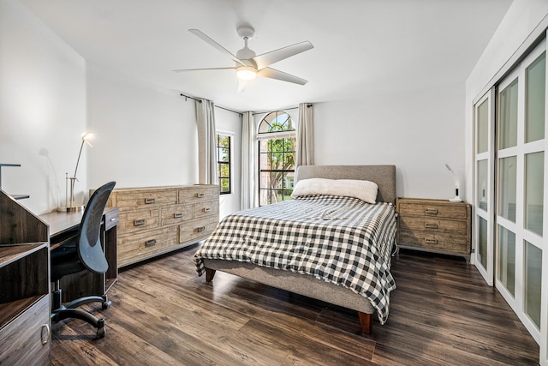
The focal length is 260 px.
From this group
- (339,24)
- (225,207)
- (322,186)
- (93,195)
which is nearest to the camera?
(93,195)

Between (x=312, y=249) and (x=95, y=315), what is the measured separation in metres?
1.82

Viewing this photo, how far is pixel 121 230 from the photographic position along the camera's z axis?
2.94m

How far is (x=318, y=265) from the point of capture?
197 cm

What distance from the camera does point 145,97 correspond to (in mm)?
3693

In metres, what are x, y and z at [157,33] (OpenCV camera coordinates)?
(-1.04, -1.34, 2.33)

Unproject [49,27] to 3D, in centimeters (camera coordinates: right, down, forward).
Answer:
(-195, -135, 224)

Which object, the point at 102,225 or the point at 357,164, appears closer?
the point at 102,225

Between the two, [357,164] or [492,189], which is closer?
[492,189]

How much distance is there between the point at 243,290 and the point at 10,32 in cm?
277

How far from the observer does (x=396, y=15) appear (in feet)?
6.72

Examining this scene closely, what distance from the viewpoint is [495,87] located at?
249 centimetres

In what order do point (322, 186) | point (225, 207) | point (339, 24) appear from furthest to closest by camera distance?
point (225, 207) → point (322, 186) → point (339, 24)

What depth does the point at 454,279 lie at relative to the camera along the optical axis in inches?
108

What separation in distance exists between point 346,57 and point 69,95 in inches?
115

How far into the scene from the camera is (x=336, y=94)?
419 cm

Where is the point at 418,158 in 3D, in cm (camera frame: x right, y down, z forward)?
(219, -38, 394)

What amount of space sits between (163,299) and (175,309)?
0.82ft

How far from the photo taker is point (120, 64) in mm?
3039

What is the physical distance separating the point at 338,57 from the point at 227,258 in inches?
94.1

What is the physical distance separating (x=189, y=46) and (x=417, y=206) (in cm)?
340

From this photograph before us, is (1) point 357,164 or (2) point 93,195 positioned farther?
(1) point 357,164

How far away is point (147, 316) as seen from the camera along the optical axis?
205 cm
